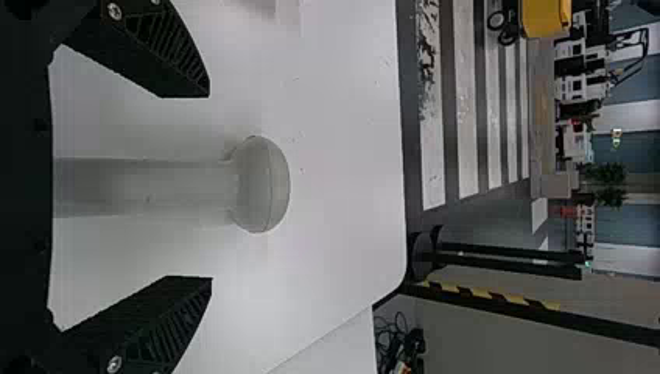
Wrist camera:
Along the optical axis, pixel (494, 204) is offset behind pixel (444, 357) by 1.649 meters.
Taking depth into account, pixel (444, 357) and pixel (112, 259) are 2.311 meters apart.
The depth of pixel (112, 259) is 0.210 meters.
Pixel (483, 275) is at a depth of 2.204 meters.
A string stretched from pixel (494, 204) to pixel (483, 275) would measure 1.785 meters.
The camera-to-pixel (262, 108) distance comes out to 0.300 meters.
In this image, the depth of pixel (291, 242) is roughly 0.328 meters.
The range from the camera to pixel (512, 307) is 1.165 meters.
